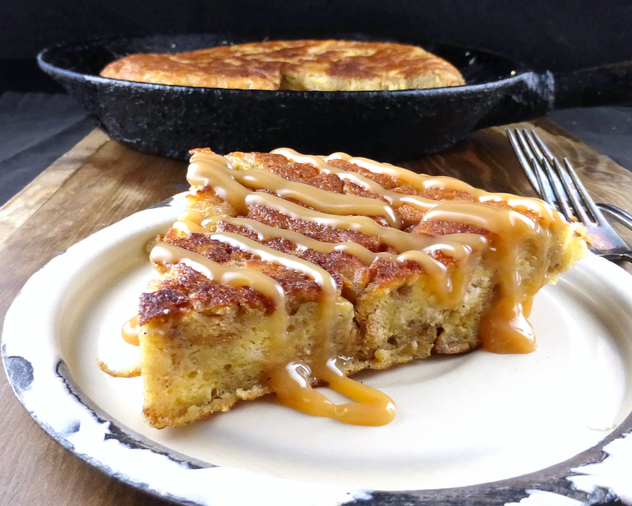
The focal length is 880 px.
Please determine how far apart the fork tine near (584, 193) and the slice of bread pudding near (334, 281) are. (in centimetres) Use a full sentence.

distance from the fork tine near (584, 193) to the slice of bread pudding near (334, 281) is roughly 14.5 centimeters

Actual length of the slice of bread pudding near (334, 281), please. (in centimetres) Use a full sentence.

Tip to tip, the slice of bread pudding near (334, 281) measures about 12.2 centimeters.

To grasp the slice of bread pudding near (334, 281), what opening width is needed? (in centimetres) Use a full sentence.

The slice of bread pudding near (334, 281) is roughly 7.3 centimeters across.

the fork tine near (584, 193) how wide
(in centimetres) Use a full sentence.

Edge to edge, the fork tine near (584, 193) spans 0.3 centimeters.

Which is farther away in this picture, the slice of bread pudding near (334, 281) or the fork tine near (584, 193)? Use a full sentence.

Between the slice of bread pudding near (334, 281) and the fork tine near (584, 193), the greater distance from the camera belongs to the fork tine.

